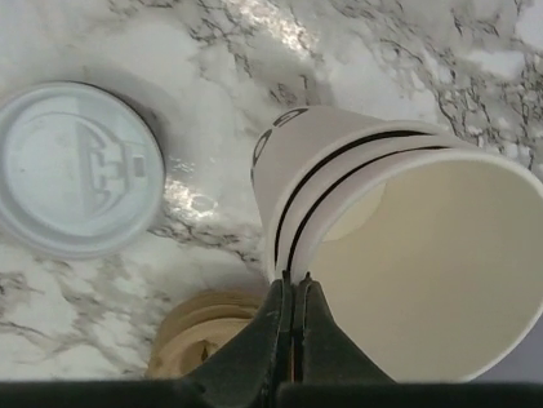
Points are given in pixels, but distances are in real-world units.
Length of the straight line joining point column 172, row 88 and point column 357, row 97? Around 4.2 inches
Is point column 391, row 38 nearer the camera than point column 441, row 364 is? No
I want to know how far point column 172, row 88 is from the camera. Around 11.3 inches
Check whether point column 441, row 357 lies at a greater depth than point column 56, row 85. No
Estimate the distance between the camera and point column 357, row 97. Around 12.0 inches
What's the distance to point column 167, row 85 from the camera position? Around 11.3 inches
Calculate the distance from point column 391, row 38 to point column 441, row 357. Around 7.6 inches
